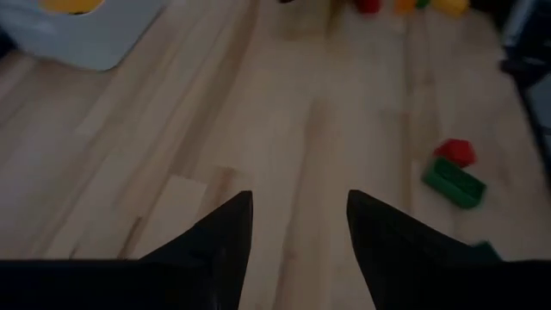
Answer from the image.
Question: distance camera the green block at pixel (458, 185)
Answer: 32 cm

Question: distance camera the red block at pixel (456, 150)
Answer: 34 cm

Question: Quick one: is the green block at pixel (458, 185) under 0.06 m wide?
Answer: yes

